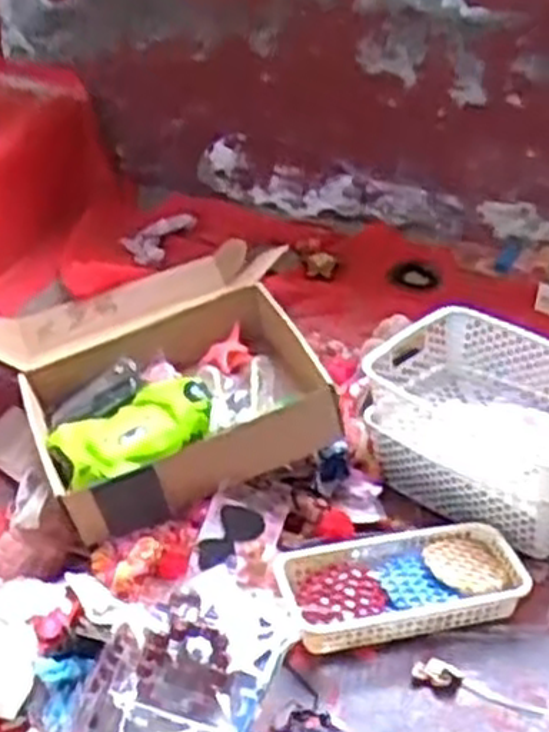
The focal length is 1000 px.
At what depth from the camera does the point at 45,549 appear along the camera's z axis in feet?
3.603

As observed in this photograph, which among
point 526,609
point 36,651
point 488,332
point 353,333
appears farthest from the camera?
point 353,333

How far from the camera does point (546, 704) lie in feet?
3.182

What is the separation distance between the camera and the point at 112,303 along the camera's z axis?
1.619 meters

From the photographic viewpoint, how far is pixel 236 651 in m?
0.842

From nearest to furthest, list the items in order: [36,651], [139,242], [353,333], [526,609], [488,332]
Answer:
[36,651], [526,609], [488,332], [353,333], [139,242]

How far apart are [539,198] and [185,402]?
87.3cm

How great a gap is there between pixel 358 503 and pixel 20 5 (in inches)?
49.19

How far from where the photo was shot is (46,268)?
173.4 cm

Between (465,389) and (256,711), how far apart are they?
60.6cm

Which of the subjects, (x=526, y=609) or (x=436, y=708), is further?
(x=526, y=609)

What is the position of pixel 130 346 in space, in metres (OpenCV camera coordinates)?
(-0.186, -0.023, 1.331)

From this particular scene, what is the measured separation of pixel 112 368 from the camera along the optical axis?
4.258 ft

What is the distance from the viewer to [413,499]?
1254 mm

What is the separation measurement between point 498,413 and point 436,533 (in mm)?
218

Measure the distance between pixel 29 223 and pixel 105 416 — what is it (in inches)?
23.83

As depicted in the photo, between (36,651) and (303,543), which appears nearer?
(36,651)

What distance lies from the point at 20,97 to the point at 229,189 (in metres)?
0.438

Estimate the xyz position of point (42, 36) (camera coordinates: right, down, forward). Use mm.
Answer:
(-430, -606, 2005)

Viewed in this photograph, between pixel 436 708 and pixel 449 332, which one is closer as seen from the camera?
pixel 436 708

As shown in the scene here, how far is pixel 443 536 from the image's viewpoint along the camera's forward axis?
113.1 cm

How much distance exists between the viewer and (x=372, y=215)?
76.81 inches

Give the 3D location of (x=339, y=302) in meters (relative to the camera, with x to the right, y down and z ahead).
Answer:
(0.112, -0.106, 1.731)
